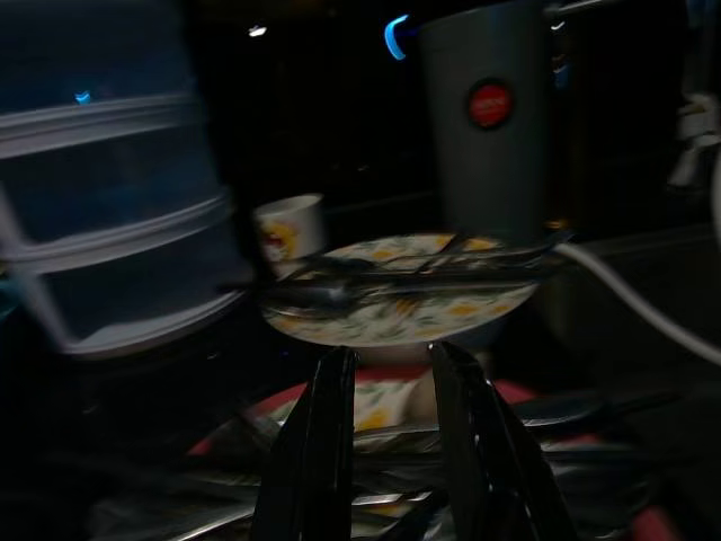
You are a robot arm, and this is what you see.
more remote of the point at (x=412, y=362) and the point at (x=208, y=171): the point at (x=208, y=171)
direct distance the point at (x=208, y=171)–the point at (x=497, y=319): 396 mm
the point at (x=478, y=471) vs the point at (x=497, y=319) closest: the point at (x=478, y=471)
the point at (x=451, y=86) depth (from camera): 424 mm
the point at (x=312, y=442) distance from the point at (x=327, y=489): 10 mm
real distance the point at (x=451, y=86) to the point at (x=412, y=362): 281 mm
the point at (x=327, y=489) distance to camera: 68 mm
